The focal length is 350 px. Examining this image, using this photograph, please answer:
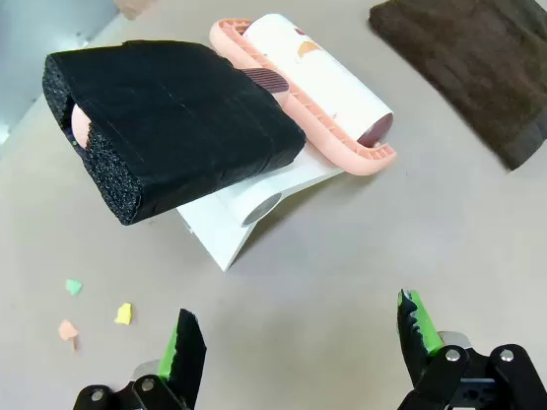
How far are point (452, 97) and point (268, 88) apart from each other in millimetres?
147

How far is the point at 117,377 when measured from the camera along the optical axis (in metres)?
0.245

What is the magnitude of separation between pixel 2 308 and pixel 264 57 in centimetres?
33.6

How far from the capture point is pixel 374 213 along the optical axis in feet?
0.768

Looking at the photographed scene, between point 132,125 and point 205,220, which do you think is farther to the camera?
point 205,220

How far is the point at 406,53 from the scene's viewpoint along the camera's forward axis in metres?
0.241

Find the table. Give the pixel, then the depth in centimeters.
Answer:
(410, 239), 22.7 centimeters

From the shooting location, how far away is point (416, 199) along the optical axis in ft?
0.757

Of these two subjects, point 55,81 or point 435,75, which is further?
point 435,75

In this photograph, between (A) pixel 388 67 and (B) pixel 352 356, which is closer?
(B) pixel 352 356

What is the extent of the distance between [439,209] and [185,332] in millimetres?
185

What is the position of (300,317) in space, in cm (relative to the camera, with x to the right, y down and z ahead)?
(1.8, 7.6, 23.2)

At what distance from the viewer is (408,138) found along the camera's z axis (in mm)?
238

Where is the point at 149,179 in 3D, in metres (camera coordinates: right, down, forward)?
(-0.035, -0.007, 0.096)

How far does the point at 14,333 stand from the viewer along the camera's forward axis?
10.56 inches

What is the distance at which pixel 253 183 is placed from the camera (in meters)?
0.155

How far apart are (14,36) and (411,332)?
1272mm

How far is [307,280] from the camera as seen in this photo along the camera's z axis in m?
0.235
